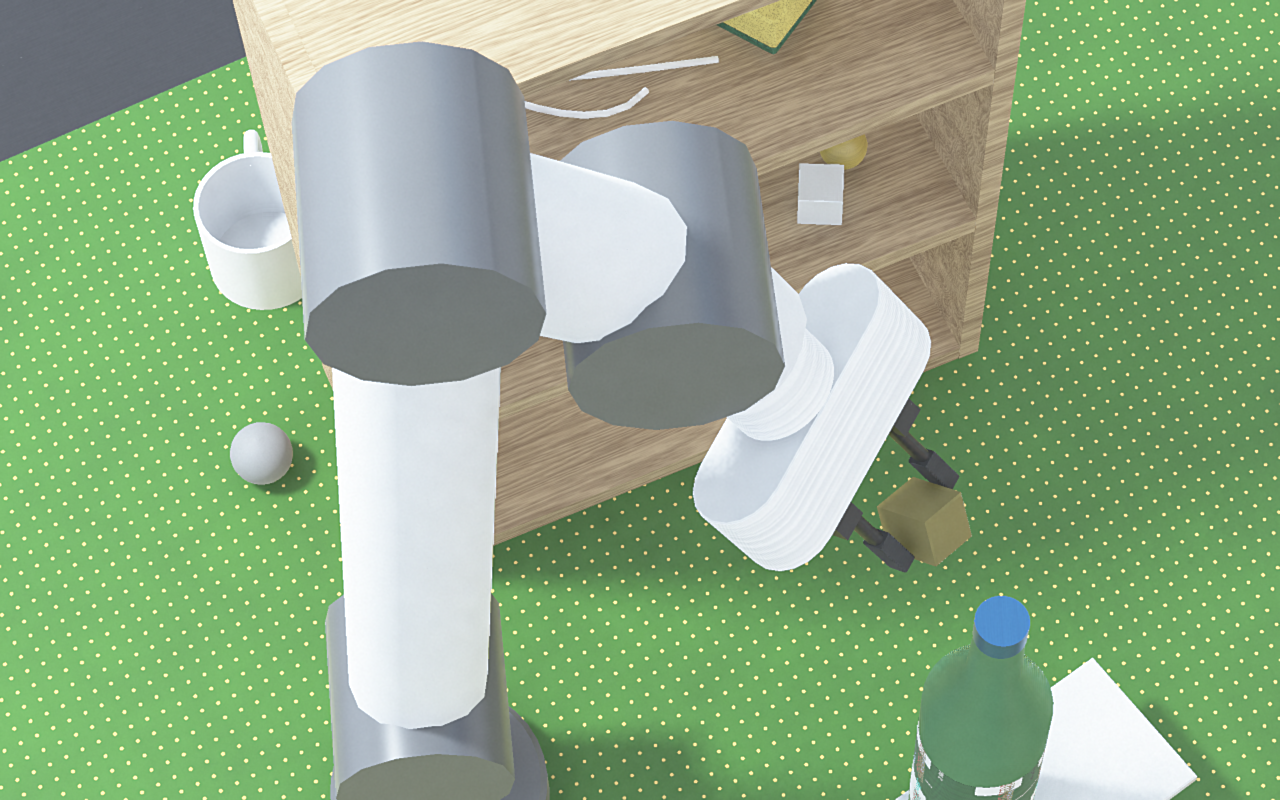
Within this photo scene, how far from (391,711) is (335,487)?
370 millimetres

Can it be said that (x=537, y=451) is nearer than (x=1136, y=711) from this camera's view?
No

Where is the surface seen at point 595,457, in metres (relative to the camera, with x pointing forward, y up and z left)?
(2.135, -0.039, 0.031)

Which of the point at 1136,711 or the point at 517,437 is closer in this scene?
the point at 1136,711

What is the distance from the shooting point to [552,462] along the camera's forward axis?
2.134 metres

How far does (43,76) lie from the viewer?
339.0 centimetres

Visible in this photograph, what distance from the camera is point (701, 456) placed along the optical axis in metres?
2.140

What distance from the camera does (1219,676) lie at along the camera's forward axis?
206.1cm

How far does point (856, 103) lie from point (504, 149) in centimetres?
51.8

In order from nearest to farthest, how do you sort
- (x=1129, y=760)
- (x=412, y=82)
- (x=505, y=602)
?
(x=412, y=82) → (x=1129, y=760) → (x=505, y=602)

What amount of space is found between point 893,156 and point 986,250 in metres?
0.089

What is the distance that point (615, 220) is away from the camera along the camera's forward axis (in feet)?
4.786

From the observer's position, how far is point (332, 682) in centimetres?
187.1

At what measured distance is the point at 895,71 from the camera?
6.130 ft

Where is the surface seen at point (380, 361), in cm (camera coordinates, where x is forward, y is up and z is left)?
(139.8, 1.7, 11.7)

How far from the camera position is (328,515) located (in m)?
2.136

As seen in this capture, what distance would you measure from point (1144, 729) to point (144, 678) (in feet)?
2.169

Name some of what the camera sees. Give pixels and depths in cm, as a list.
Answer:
- mug (248, 230): 224.2 cm
- ball (261, 453): 211.5 cm
